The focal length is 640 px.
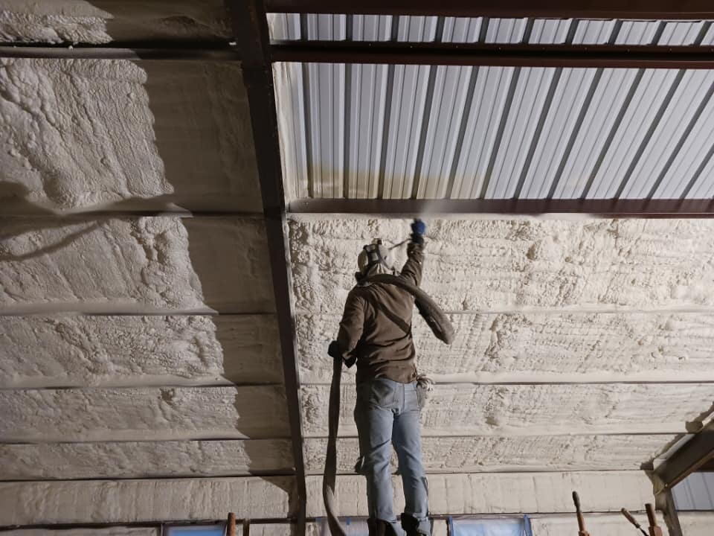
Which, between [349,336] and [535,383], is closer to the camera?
[349,336]

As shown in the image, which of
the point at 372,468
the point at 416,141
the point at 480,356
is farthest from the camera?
the point at 480,356

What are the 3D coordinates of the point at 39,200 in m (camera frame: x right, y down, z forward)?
(-1.63, -0.35, 3.29)

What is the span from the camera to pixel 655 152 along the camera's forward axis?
330 cm

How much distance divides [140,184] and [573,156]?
2.22m

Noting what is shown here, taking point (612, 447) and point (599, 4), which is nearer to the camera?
point (599, 4)

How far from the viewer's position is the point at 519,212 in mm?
3512

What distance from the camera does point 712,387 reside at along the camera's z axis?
491 centimetres

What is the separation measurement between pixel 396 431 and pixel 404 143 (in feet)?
4.65

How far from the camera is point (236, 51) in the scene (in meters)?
2.72

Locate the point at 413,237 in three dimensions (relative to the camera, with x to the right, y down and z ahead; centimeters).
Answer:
(28, -15, 320)

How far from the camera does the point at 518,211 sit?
3510 millimetres

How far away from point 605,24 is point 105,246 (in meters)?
2.72

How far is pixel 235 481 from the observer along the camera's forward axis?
5.91 meters

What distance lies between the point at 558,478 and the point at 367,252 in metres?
3.98

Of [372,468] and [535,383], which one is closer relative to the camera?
[372,468]

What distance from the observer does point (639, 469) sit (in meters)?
6.10

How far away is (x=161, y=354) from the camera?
433cm

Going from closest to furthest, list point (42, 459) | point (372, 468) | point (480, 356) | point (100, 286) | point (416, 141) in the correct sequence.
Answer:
1. point (372, 468)
2. point (416, 141)
3. point (100, 286)
4. point (480, 356)
5. point (42, 459)

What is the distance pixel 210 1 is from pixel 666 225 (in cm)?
266

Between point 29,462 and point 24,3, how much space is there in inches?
169

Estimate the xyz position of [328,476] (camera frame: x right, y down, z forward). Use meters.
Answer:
(-0.11, 0.82, 2.54)

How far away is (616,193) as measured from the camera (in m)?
3.53
